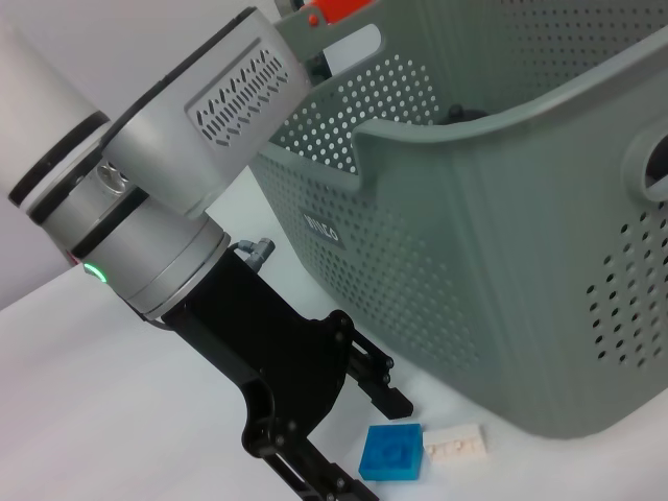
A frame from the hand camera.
Between the white block @ column 458, row 444 and the bin wall @ column 501, row 293, the distance is 4.4 in.
From the viewpoint of this photo, the white block @ column 458, row 444 is 13.5 in away.
In this image, the depth of the blue block @ column 391, row 452 is roughly 14.0 in.
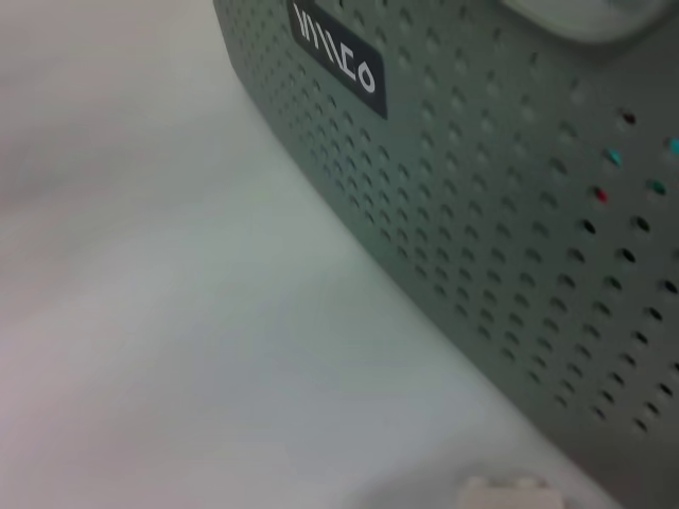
Between the spot at pixel column 191, row 260 and the block @ column 511, row 490, the distance is 6.2 in.
From the viewpoint of this photo, the block @ column 511, row 490 is 7.9 in away.
In this image, the depth of the spot at pixel column 71, row 127 is roughly 13.1 in.
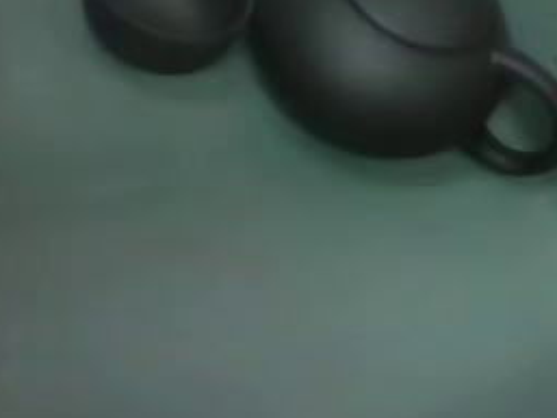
Between the black teapot @ column 389, row 33 and the spot at pixel column 144, row 406, the distance is 4.6 in.
From the viewpoint of this photo, the spot at pixel column 144, row 406 is 12.5 in away.
In this image, the depth of the black teapot @ column 389, row 33 is roughly 13.9 in.
